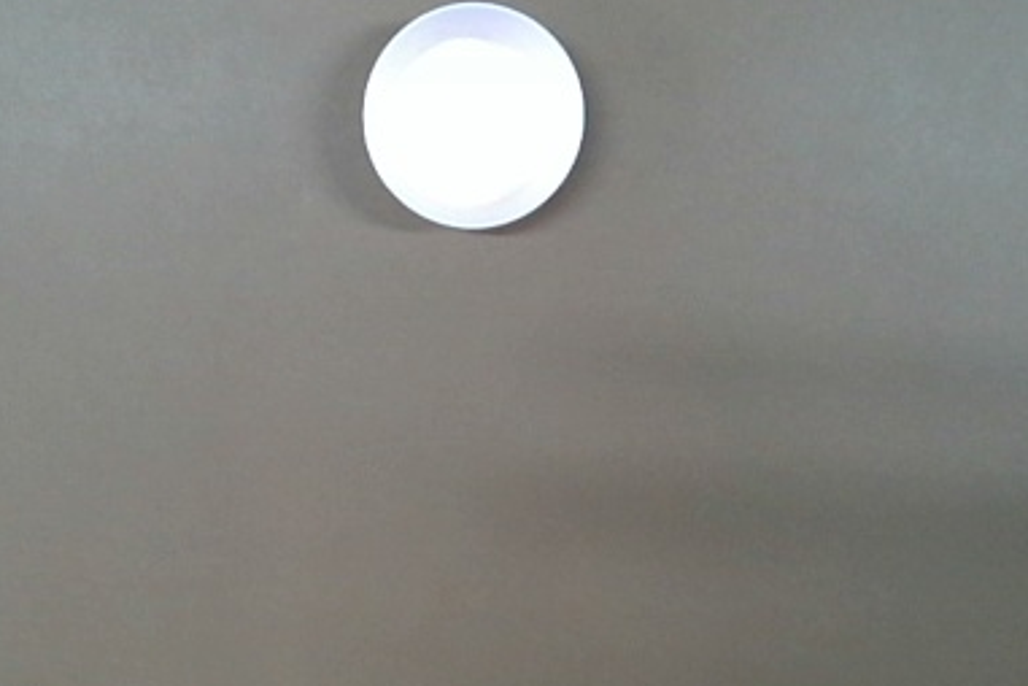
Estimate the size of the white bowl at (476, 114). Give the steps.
Physical span ≈ 12.3 cm
Edges: (474, 4), (474, 228)
Apparent span = 228 - 4 = 224 px
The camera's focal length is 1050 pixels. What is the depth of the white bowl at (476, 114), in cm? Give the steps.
Depth = focal length * physical span / apparent span = 1050 * 12.3 / 224 = 57.7 cm
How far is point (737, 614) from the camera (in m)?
0.66
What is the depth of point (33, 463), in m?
0.65
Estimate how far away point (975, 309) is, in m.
0.63
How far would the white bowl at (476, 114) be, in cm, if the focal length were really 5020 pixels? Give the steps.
Depth = focal length * physical span / apparent span = 5020 * 12.3 / 224 = 275.7 cm
